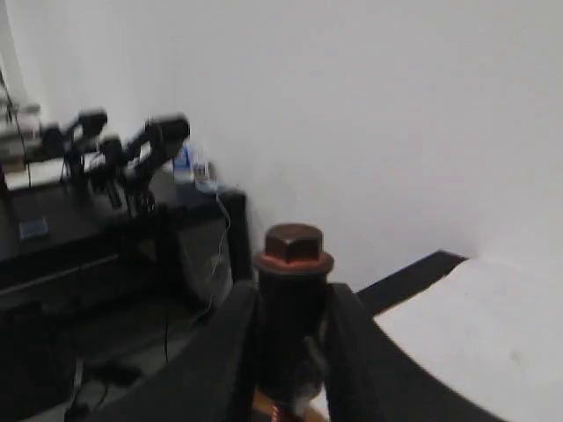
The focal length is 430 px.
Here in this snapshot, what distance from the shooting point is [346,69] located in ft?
2.897

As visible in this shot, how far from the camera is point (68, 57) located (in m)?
2.475

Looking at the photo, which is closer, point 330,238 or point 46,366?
point 330,238

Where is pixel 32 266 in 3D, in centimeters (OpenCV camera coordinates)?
(-61.6, 18.4, 108.1)

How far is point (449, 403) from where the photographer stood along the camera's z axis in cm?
6.5

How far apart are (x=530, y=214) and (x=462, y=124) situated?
17.3 centimetres

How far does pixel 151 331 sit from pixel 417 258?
4.522ft

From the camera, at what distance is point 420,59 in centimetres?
73.2

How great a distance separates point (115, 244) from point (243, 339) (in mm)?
1220

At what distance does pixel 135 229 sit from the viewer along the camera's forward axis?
1247 mm

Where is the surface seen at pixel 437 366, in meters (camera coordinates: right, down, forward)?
(0.196, 0.220, 0.554)

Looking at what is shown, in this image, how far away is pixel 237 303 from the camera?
10.0 centimetres

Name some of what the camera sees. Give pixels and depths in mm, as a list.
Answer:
- black sleeve (291, 304): 103 mm

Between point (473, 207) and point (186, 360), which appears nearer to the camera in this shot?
point (186, 360)

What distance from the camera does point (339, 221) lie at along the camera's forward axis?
3.515 ft

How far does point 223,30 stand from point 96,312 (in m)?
1.383

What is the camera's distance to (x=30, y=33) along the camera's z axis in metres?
2.687

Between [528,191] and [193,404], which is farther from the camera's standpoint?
[528,191]
